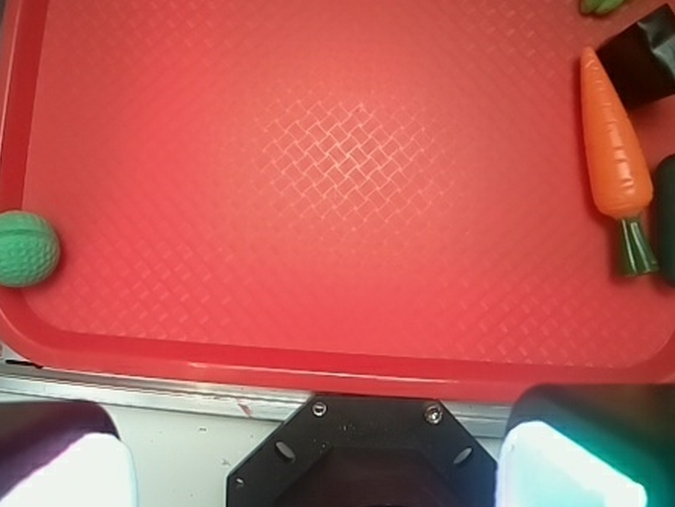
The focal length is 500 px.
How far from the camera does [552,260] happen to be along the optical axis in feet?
0.922

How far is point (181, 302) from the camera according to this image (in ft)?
0.875

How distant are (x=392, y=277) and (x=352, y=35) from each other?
138 millimetres

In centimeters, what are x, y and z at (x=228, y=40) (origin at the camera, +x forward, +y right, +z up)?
(27.7, -6.1, 12.1)

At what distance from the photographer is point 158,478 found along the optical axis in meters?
0.261

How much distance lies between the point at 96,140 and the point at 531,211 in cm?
24.6

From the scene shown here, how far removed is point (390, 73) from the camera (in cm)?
28.2

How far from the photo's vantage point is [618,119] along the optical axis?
267 millimetres

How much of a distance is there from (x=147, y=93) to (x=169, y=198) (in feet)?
0.202

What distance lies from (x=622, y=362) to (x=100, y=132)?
1.040ft

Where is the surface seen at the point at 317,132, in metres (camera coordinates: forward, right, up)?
(0.277, -0.011, 0.067)

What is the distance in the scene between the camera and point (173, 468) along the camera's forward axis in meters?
0.261

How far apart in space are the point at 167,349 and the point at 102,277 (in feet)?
0.180

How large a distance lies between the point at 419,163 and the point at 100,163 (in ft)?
0.582

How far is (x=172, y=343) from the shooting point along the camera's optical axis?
0.862 feet

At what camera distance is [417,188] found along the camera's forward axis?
0.915 feet

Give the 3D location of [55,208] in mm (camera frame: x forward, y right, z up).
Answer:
(265, -157, 25)

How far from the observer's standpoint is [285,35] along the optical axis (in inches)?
11.01
